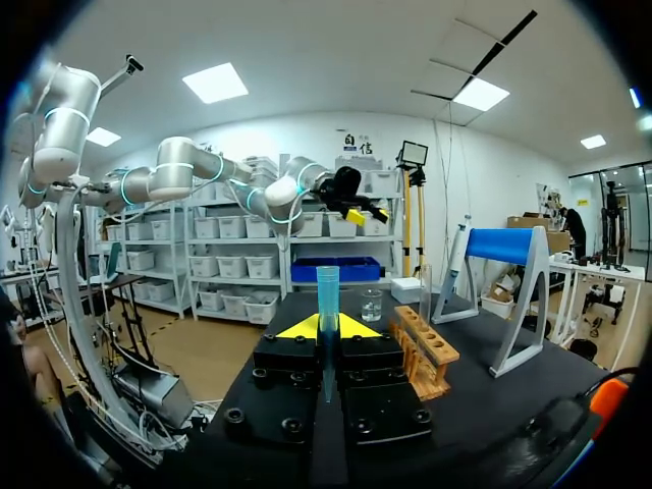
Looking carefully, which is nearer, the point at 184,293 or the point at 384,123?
the point at 184,293

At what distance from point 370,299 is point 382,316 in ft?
0.307

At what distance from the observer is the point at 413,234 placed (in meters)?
2.528

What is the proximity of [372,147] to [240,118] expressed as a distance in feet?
6.151

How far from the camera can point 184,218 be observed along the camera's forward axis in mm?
2020

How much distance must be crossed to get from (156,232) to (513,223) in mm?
4936

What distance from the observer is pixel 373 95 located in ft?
6.995

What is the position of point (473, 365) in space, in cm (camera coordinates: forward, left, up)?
(29.9, -28.2, -25.2)

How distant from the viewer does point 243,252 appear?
2.511m

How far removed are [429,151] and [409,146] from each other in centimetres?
112.2

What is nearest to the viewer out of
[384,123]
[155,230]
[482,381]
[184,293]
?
[482,381]

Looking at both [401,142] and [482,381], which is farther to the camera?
[401,142]

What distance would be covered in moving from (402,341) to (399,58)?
2.228 metres

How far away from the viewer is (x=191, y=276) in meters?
2.044

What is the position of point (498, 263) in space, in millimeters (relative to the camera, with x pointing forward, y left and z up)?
(2536, -2576, -390)

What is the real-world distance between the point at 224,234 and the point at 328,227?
1111mm

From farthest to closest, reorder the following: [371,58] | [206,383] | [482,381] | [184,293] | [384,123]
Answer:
[384,123]
[184,293]
[371,58]
[206,383]
[482,381]

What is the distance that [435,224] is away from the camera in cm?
258.3

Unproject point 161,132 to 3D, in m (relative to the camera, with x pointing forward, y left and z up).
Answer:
(2.307, 2.681, 1.665)

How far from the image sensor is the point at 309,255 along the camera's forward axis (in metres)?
2.586

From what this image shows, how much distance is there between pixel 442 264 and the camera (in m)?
2.590

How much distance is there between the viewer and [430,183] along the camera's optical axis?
2575 millimetres

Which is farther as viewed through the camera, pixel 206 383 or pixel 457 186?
pixel 457 186
